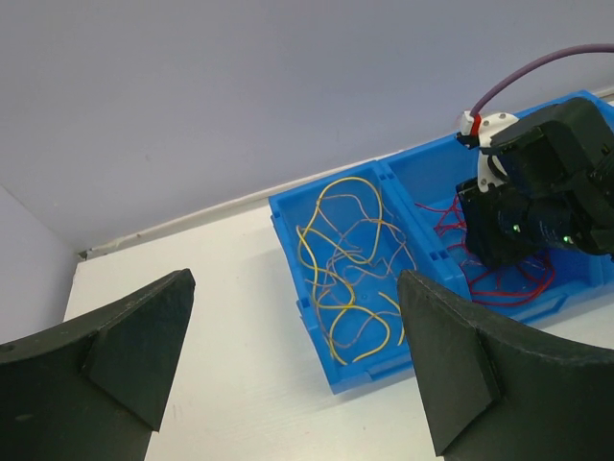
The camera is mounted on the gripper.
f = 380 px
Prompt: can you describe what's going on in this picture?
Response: two blue bins sit next to each other on a white table, one with yellowish strands in it and the other with red strands. a black gripper with a purple cable is reaching into the bin with the red strands. another pair of dark gripper fingers shows at the bottom of the view, and there's a plain greyish wall behind.

Prompt: How far away from the viewer does the point at 101,371 sit? Answer in a sentence.
Response: It's about 8.5 centimetres away.

Prompt: Of the point at 169,110 and the blue plastic bin at 338,373, is the latter farther from the camera?
Response: No

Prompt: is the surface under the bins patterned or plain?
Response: plain, no pattern

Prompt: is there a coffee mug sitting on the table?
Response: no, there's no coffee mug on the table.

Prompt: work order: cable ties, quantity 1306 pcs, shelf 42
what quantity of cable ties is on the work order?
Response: 1306 pcs

